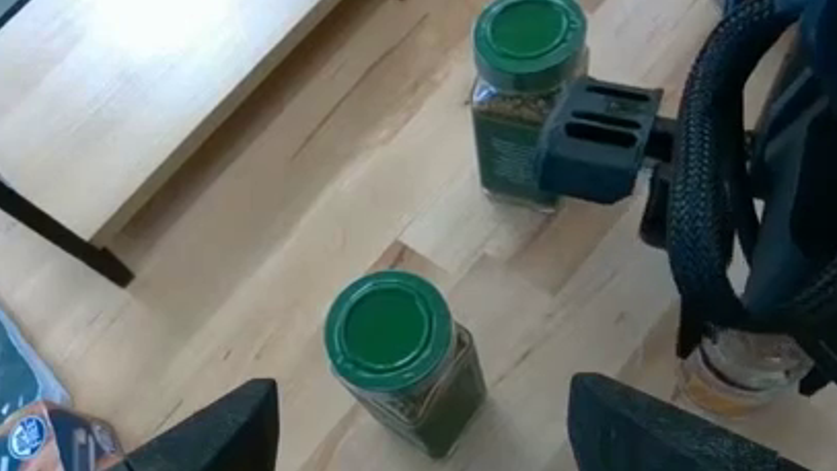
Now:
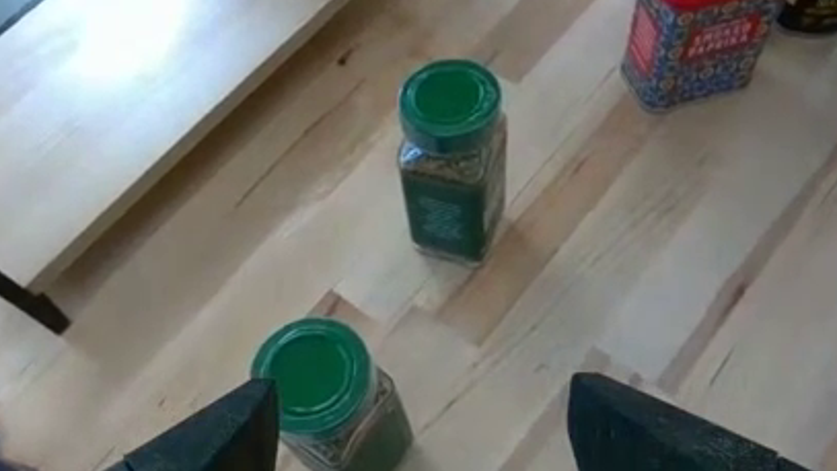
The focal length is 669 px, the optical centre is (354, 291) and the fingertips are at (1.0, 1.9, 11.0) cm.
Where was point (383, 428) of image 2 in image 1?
[460, 383]
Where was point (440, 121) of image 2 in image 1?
[518, 56]
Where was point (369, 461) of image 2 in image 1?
[443, 416]
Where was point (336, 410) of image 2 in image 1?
[415, 366]
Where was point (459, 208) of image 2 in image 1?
[535, 150]
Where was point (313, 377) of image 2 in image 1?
[391, 332]
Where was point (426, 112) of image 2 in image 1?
[503, 46]
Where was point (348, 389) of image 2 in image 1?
[428, 344]
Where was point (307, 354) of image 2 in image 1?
[384, 309]
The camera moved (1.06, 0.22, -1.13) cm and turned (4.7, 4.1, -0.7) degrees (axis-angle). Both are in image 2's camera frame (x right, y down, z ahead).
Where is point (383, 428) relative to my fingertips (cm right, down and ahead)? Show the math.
Match in image 1: (460, 383)
Lens distortion: small
Corrected for the turn = (460, 383) rotated by (-4.7, -4.1, 0.7) degrees = (411, 440)
Parallax in x = 411 − 383 = 28 px
Pixels from centre = 411 − 354 = 57 px
Depth = (focal length × move right − pixels from centre × move ahead) / parallax = (669 × 1.06 − 57 × (-1.13)) / 28 = (709.14 − (-64.41)) / 28 = 773.55 / 28 = 27.6 cm
Right of the camera = (x − centre x) × depth / focal length = (383 − 354) × 27.6 / 669 = 1.2 cm
Down from the camera = (y − centre y) × depth / focal length = (428 − 291) × 27.6 / 669 = 5.7 cm
From the fingertips = (right, down, depth) − fingertips = (1.2, 5.7, 27.6) − (1.0, 1.9, 11.0) = (0.2, 3.8, 16.6) cm
Would closing now pinch that exact spot? no
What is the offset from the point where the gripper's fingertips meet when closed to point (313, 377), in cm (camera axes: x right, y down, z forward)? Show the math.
Match in image 1: (391, 332)
Lens distortion: small
Corrected for the turn = (391, 332) rotated by (-4.7, -4.1, 0.7) degrees = (342, 388)
Parallax in x = 342 − 313 = 29 px
Pixels from centre = 342 − 354 = -12 px
Depth = (focal length × move right − pixels from centre × move ahead) / parallax = (669 × 1.06 − (-12) × (-1.13)) / 29 = (709.14 − 13.56) / 29 = 695.58 / 29 = 24.0 cm
Right of the camera = (x − centre x) × depth / focal length = (313 − 354) × 24.0 / 669 = -1.5 cm
Down from the camera = (y − centre y) × depth / focal length = (377 − 291) × 24.0 / 669 = 3.1 cm
From the fingertips = (right, down, depth) − fingertips = (-1.5, 3.1, 24.0) − (1.0, 1.9, 11.0) = (-2.5, 1.2, 13.0) cm
Would closing now pinch that exact spot? no
